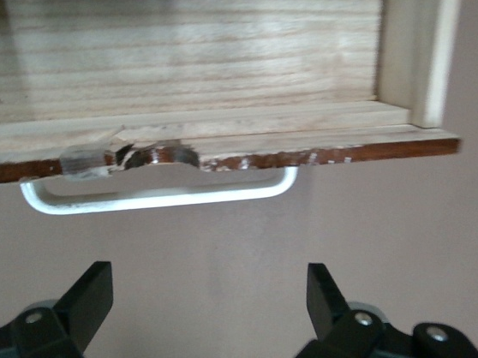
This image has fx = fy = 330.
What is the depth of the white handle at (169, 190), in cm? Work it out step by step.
Physical size: about 16.0 cm
Edge pixels: (25, 199), (292, 184)
Size in the image = sqrt((292 - 25)^2 + (199 - 184)^2) = 267 px
Distance from the camera = focal length * physical size / size in the image = 330 * 16.0 / 267 = 19.8 cm
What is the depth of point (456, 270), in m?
0.434
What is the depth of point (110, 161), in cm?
15.9
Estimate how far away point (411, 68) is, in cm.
19.8
